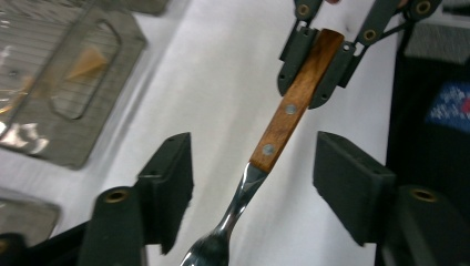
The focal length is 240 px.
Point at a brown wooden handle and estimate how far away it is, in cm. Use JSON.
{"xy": [296, 101], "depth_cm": 11.9}
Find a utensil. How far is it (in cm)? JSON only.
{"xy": [207, 253], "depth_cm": 9.8}
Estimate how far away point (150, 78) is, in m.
0.238
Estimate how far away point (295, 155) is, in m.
0.195
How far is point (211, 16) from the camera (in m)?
0.261
